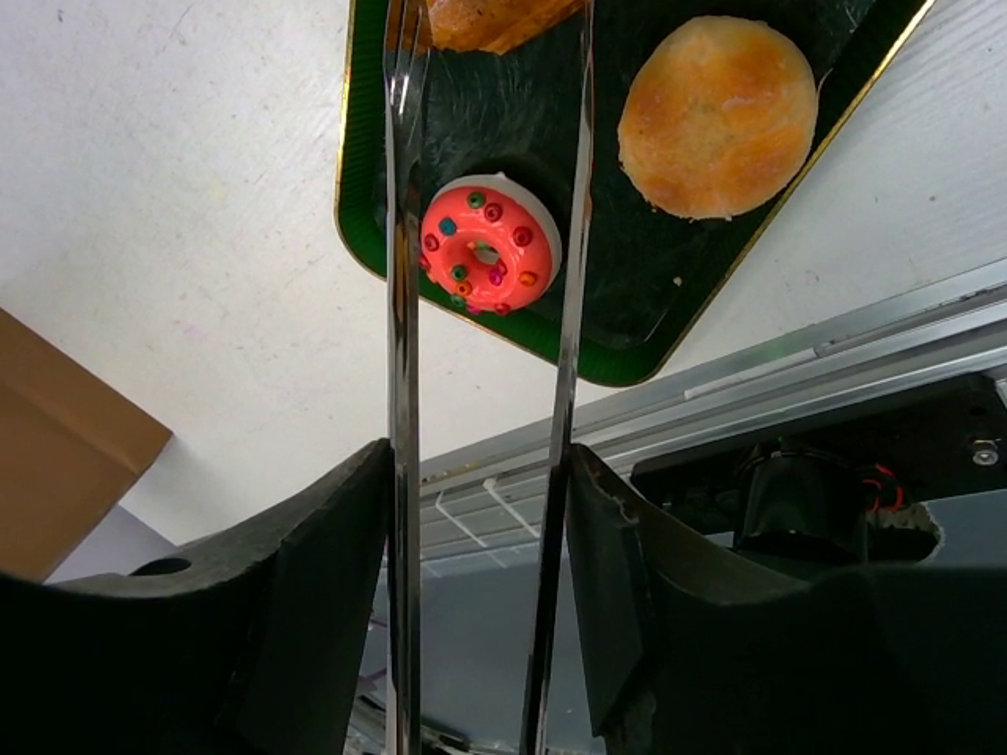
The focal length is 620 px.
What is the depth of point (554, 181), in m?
0.278
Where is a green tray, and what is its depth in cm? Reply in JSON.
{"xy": [617, 357], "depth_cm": 32.7}
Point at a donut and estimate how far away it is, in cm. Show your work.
Pixel: (491, 250)
Opposite edges: (437, 193), (540, 295)
Apparent size = √((540 - 437)² + (295 - 193)²) = 145 px
Physical size ≈ 6.6 cm
Depth = focal length · physical size / apparent size = 620 · 6.6 / 145 = 28.2 cm
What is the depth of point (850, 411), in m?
0.310
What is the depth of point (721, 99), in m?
0.194
